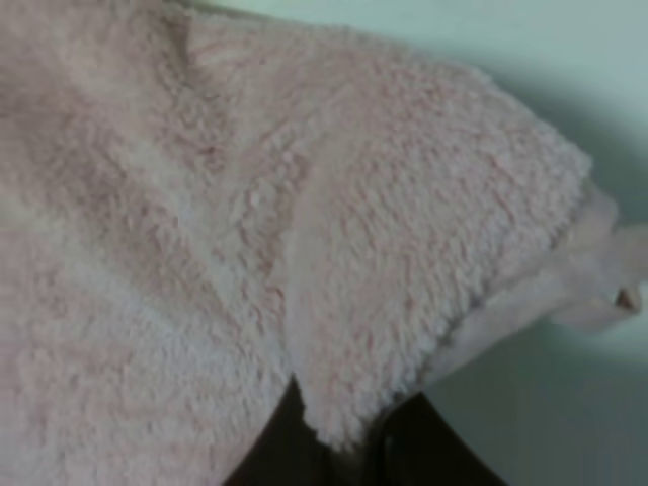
Query: i need the depth for the surface at (x=531, y=471)
Use inches. Format: JSON
Result: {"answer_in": 6.1}
Query: From this vantage point, how far off is the surface at (x=573, y=52) in inches? Format: JSON
Result: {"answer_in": 5.2}
Query: depth from camera for the surface at (x=534, y=28)
Use inches. Format: JSON
Result: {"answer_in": 5.1}
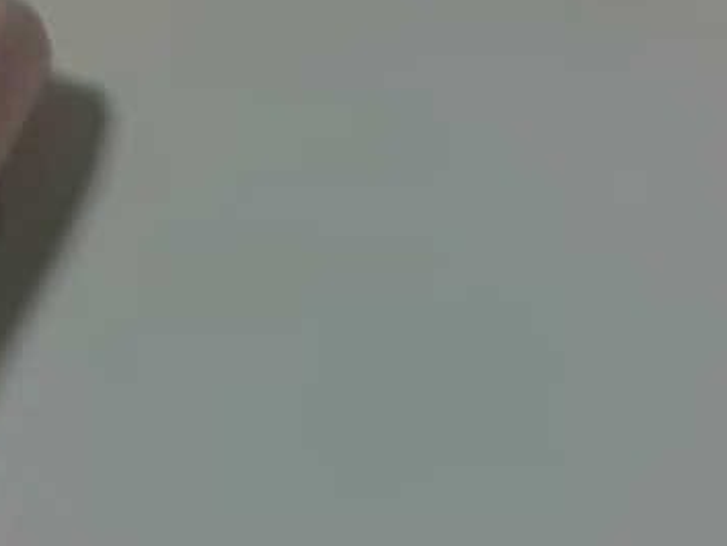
Query: i need the depth for the surface at (x=639, y=171)
Use inches. Format: JSON
Result: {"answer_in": 18.2}
Query: From this vantage point, how far off is the surface at (x=623, y=243) in inches? Format: JSON
Result: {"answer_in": 17.5}
Query: depth from camera for the surface at (x=380, y=122)
Use inches. Format: JSON
Result: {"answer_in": 18.2}
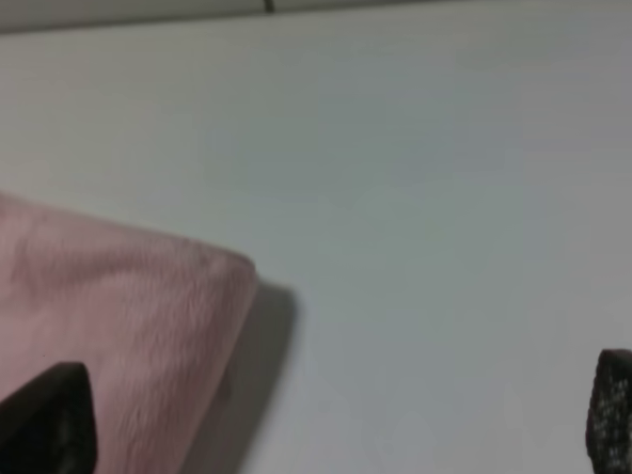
Query: i need the depth for the surface at (x=97, y=391)
Use inches. Format: JSON
Result: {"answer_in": 11.2}
Query: From this vantage point, how far off is the surface at (x=97, y=126) in inches? Format: JSON
Result: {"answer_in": 17.9}
Query: depth from camera for the surface at (x=195, y=84)
Use inches. Format: JSON
Result: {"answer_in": 18.4}
